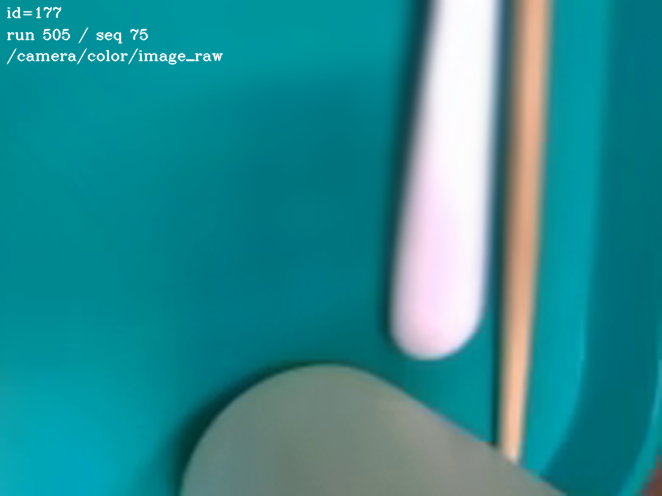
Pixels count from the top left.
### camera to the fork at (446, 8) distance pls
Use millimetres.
218 millimetres.

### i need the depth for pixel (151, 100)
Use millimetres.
205 millimetres.

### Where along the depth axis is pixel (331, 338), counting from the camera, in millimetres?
243 millimetres.

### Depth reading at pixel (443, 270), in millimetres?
239 millimetres.

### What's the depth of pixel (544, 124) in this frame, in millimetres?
243 millimetres.

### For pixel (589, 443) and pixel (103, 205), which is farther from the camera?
Pixel (589, 443).

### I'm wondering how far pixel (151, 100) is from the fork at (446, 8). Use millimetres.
60 millimetres.

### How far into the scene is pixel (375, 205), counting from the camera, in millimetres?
236 millimetres.

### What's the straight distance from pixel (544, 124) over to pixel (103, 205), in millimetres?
96 millimetres.

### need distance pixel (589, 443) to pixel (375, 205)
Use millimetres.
90 millimetres.

